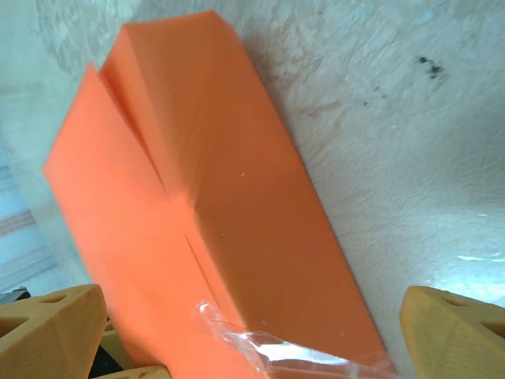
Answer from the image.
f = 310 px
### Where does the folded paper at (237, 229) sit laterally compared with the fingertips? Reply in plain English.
0.6 centimetres to the left, roughly.

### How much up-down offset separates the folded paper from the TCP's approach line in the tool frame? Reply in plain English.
That's 0.5 centimetres up, gripper frame.

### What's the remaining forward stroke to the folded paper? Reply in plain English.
2.9 centimetres forward.

